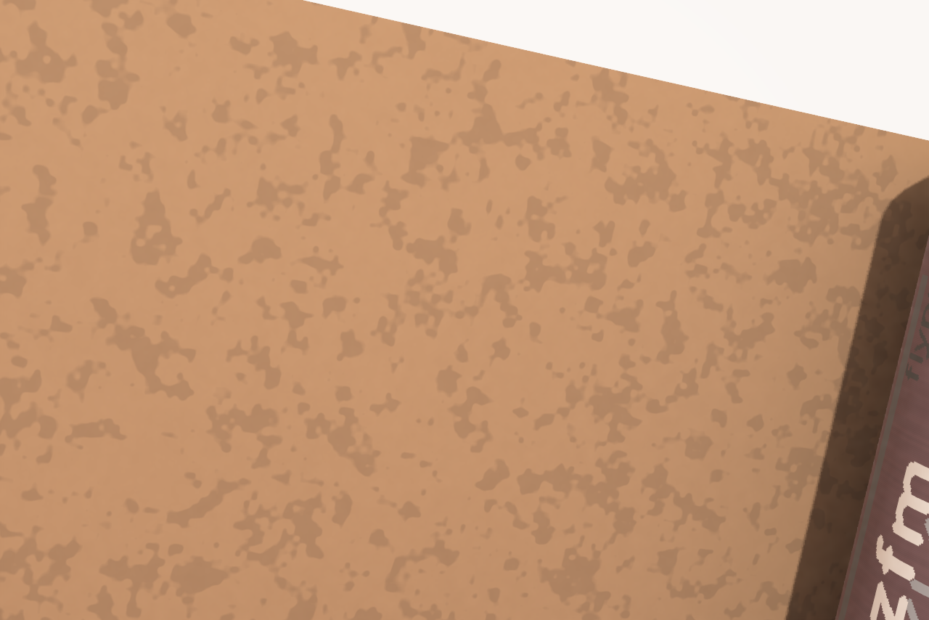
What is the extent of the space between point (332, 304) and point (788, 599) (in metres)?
0.10

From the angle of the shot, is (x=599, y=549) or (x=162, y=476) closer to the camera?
(x=162, y=476)

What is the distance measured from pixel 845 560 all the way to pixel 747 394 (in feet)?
0.12

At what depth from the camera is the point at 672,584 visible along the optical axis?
23.7 centimetres

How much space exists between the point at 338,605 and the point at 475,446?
0.03m

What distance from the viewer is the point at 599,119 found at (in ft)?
0.72

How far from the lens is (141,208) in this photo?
0.656 feet

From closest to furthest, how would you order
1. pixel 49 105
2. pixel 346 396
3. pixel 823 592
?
pixel 49 105 < pixel 346 396 < pixel 823 592

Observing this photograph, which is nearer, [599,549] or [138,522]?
[138,522]

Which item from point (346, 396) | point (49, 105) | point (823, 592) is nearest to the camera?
point (49, 105)

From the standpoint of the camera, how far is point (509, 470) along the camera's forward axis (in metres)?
0.23

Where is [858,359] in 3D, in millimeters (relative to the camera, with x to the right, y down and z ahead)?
(66, 8, 240)

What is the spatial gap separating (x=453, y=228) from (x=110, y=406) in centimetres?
5.6

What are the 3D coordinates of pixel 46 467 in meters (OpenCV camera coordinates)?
(-0.059, 0.022, 0.202)

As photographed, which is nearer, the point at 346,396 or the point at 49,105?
the point at 49,105

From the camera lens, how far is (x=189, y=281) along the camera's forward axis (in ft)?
0.67

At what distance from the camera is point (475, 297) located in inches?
8.56

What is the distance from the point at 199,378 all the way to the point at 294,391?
0.01 metres

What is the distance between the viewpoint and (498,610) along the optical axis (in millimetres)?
228

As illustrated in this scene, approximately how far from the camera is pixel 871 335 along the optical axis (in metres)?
0.24

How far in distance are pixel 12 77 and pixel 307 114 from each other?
40 mm

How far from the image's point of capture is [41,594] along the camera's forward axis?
0.21 meters

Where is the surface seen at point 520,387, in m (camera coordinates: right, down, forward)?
(0.009, 0.012, 0.222)
